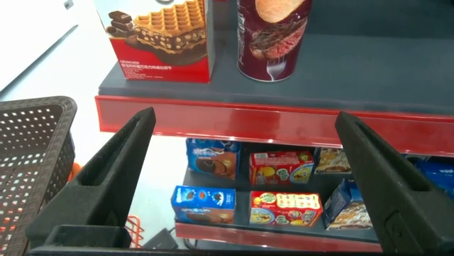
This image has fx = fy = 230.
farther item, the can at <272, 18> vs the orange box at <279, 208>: orange box
